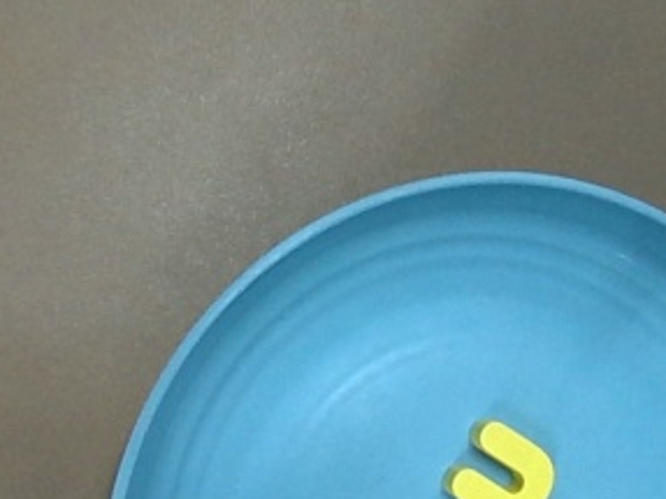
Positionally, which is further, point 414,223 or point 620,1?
point 620,1

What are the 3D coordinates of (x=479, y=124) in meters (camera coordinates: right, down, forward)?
(0.041, -0.035, 0.256)

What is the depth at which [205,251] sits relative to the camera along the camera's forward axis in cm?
23.7

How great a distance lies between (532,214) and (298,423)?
0.268 feet

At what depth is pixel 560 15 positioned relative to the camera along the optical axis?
10.39 inches

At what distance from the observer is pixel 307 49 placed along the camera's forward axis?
24.9 cm

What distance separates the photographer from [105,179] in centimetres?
23.5

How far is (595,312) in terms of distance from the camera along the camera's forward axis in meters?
0.25

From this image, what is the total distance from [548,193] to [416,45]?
59 millimetres

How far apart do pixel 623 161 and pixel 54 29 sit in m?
0.16

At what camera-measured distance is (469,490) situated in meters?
0.23

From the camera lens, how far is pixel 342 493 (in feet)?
0.76

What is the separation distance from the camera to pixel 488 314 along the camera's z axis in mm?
243

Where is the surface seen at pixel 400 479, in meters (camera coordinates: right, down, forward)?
(0.018, 0.061, 0.235)

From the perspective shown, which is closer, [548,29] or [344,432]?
[344,432]

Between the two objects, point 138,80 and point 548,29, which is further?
point 548,29

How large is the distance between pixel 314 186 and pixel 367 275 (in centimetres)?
3.0

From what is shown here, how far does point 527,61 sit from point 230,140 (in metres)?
0.09

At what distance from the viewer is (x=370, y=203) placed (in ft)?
0.71

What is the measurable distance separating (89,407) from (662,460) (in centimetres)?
15.6

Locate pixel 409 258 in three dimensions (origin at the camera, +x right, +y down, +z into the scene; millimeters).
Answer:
(20, 3, 235)
